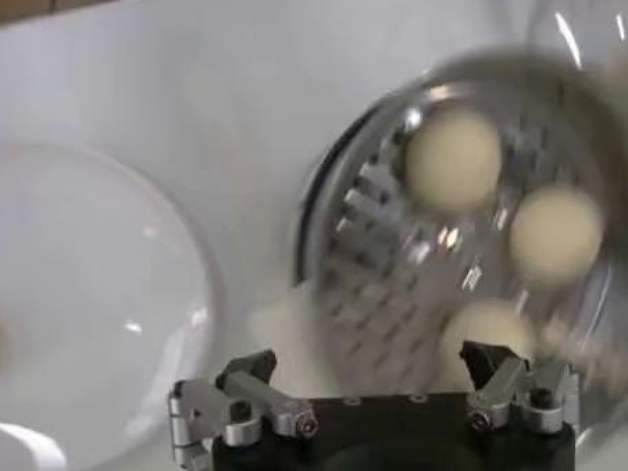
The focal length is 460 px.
(1) Tell me how far into the scene the spot at pixel (x=241, y=384) sits, measured from the camera. No need to be exact.
Solution: 18 centimetres.
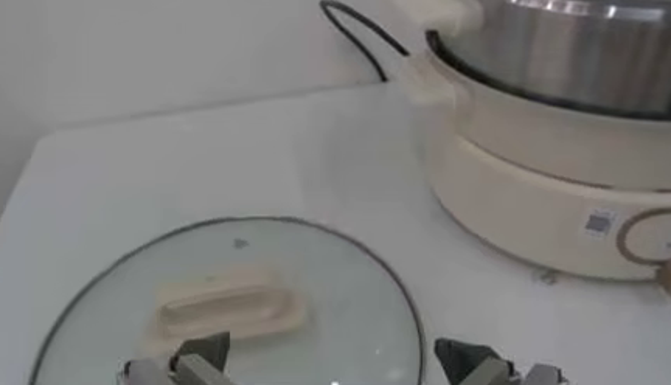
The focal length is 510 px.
(2) Tell me how far into the scene the spot at pixel (x=53, y=14) sits, measured from the camera. No need to be exact.
Solution: 56 centimetres.
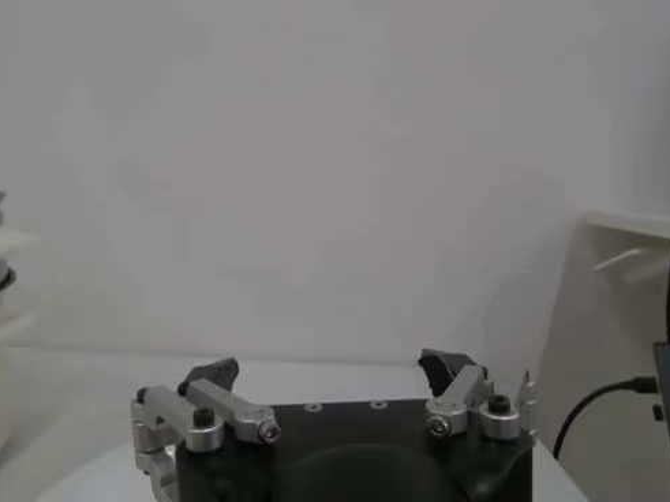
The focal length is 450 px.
(3) Tell me how far into the scene the spot at pixel (x=498, y=109) sits, measured from the camera. No need to be exact.
Solution: 57 centimetres.
